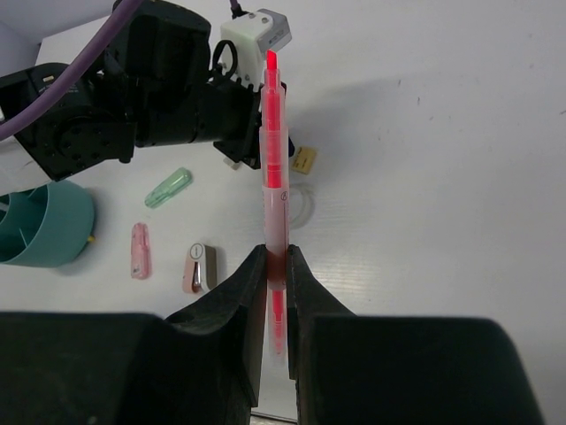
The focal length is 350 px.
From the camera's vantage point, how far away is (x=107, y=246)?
549 millimetres

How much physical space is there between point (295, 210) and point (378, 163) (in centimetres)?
11.6

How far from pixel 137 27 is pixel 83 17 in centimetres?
67.7

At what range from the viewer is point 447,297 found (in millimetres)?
351

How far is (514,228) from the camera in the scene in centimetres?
34.5

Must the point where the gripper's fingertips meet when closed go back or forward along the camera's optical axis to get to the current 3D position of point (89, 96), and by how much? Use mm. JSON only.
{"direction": "forward", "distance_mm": 101}

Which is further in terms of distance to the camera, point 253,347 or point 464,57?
point 464,57

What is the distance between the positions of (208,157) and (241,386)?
482 mm

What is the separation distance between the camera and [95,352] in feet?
0.104

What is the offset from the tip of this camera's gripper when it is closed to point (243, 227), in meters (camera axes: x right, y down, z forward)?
(-0.057, 0.005, 0.315)

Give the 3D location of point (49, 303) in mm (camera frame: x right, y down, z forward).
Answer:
(-399, 154, 567)

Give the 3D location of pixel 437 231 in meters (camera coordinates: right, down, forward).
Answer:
(0.157, 0.023, 0.372)

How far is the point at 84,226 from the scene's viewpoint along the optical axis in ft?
1.770

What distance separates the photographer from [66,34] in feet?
2.526

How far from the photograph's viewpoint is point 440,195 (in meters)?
0.380

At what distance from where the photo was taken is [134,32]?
0.240 metres

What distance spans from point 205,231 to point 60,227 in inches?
8.61

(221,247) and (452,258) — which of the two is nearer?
(452,258)

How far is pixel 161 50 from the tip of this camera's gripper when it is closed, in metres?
0.196

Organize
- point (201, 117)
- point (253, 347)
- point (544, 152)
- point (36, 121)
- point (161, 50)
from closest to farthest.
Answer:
point (253, 347), point (36, 121), point (161, 50), point (201, 117), point (544, 152)

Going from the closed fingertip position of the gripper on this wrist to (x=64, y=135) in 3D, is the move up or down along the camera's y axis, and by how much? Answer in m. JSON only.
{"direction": "up", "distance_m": 0.071}

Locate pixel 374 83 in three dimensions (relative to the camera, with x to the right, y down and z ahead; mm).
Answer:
(109, -163, 448)

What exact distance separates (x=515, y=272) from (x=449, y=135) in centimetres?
16.1

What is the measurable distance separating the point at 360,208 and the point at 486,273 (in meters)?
0.147

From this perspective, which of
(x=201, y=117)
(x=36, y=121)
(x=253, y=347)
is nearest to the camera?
(x=253, y=347)

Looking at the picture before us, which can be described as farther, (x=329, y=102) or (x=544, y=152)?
(x=329, y=102)

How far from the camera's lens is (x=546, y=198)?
1.120ft
